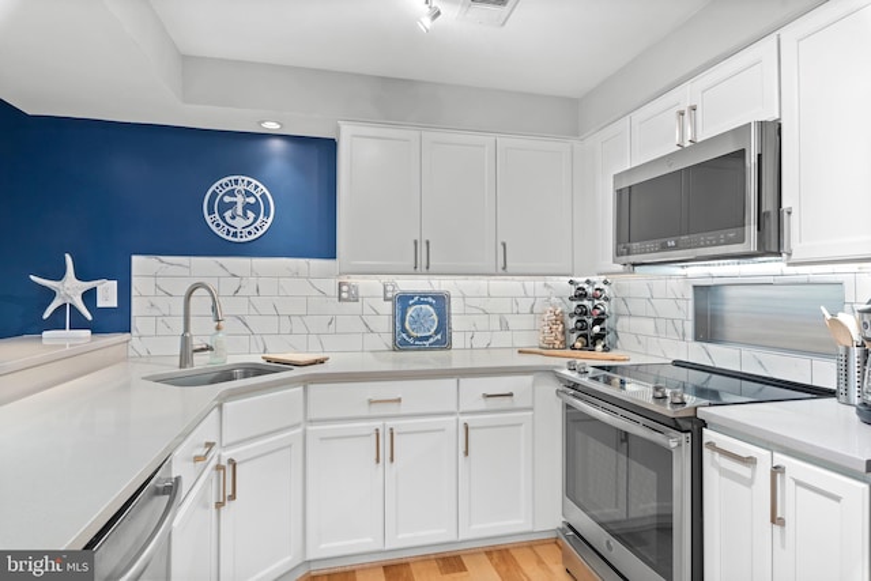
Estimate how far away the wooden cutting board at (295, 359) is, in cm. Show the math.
Edges: (262, 359), (328, 359)
True size ≈ 32.4 cm
Apparent size = 328 − 262 = 66 px
Focal length ≈ 490 px
Distance from the camera = focal length × true size / apparent size = 490 × 32.4 / 66 = 240.5 cm
